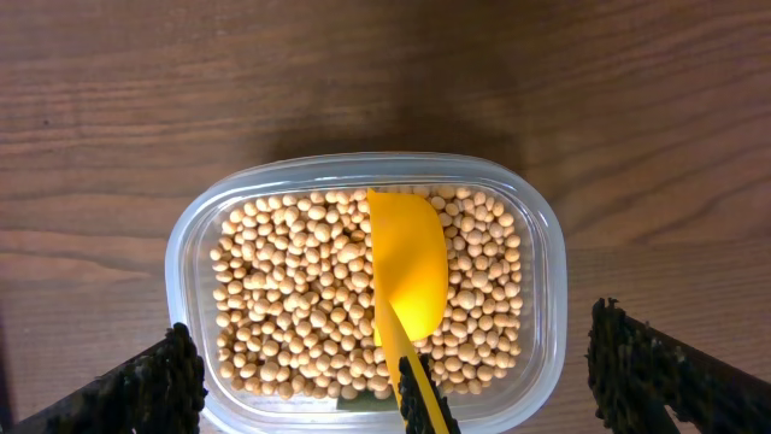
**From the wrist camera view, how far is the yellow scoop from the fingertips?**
The separation between the fingertips and the yellow scoop measures 62 mm.

